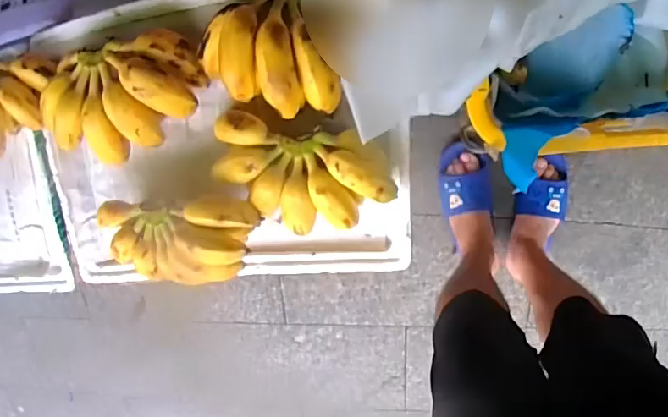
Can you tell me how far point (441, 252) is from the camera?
1118 mm

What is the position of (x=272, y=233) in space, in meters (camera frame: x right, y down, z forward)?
(-0.092, 0.034, 0.774)

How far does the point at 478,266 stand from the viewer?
2.914 feet

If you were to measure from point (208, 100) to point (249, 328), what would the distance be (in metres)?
0.685

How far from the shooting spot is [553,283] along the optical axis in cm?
81.9

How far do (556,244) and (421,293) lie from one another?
32.4cm

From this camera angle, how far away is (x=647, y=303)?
1.067 m

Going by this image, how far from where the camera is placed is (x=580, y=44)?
25.16 inches

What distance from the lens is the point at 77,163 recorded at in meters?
0.791

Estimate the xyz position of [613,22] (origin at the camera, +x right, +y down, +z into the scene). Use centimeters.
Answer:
(35.1, -26.9, 60.1)

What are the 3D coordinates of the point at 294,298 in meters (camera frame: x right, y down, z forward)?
(-0.094, 0.207, 1.213)

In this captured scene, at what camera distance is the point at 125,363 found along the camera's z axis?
1.395 metres

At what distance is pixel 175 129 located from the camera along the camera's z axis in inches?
30.22

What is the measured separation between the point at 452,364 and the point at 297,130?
35.5 centimetres

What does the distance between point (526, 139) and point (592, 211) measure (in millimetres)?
513

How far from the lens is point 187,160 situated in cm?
78.0
